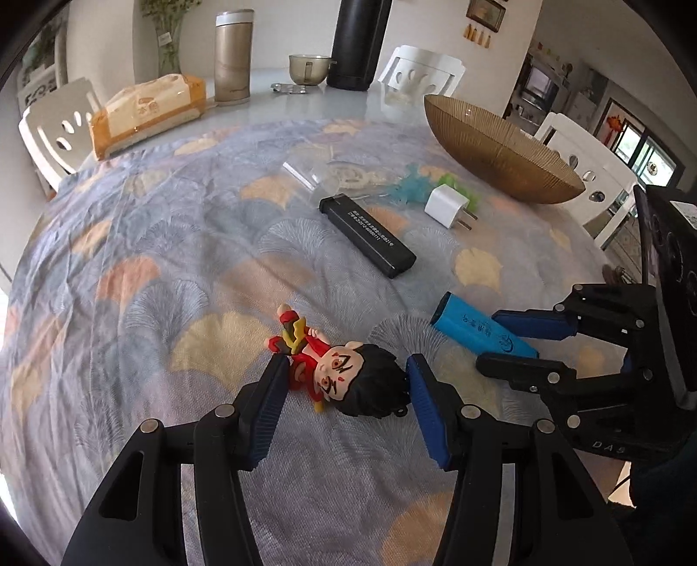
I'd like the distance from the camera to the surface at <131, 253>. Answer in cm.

14.8 centimeters

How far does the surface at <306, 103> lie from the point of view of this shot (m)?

0.392 meters

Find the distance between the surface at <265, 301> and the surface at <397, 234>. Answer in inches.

4.4 inches

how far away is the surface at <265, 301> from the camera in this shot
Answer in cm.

14.7 centimeters

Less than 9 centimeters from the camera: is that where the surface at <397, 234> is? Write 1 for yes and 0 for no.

0

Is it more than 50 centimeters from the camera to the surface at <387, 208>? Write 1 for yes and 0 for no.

0

